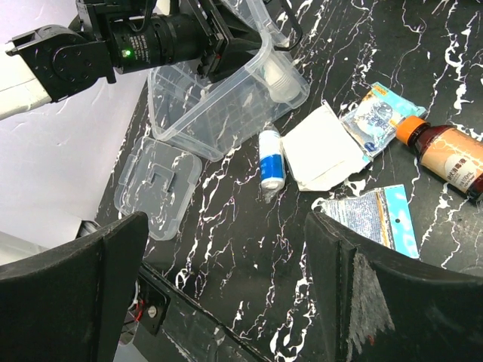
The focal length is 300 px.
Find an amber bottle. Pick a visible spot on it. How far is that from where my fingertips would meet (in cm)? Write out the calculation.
Where the fingertips would meet: pixel (225, 217), depth ≈ 14.9 cm
Amber bottle: pixel (443, 148), depth ≈ 27.1 cm
Ahead = object depth - fingertip depth = 27.1 - 14.9 = 12.2 cm
Right of the fingertips ≈ 19.4 cm
Down from the fingertips ≈ -4.9 cm
Straight-line distance = √(ahead² + right² + down²) = √(12.2² + 19.4² + (-4.9)²) = 23.4 cm
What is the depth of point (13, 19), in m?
0.585
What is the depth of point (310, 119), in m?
0.406
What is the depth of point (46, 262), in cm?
8.2
